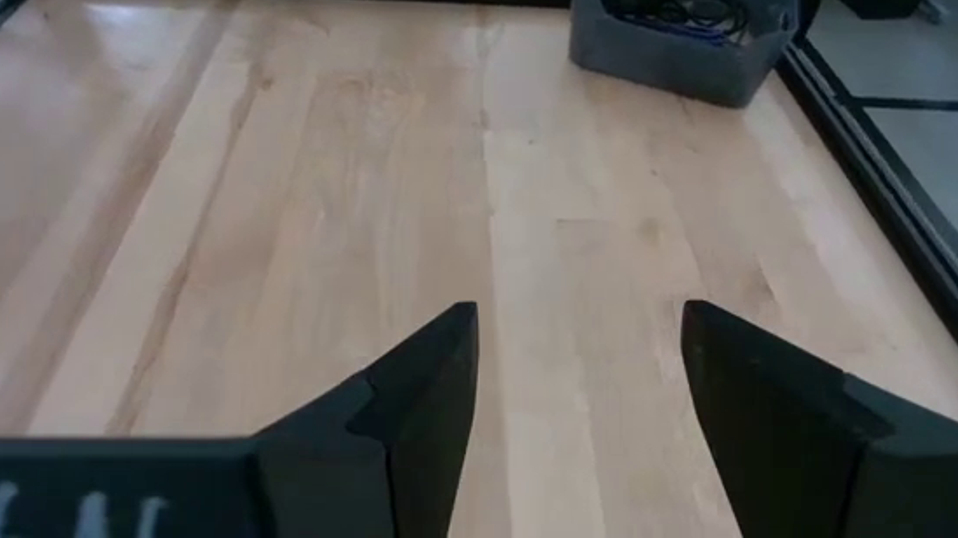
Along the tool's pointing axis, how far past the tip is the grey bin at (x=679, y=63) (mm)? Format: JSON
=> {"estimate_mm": 407}
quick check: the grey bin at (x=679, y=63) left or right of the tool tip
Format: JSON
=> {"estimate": "right"}
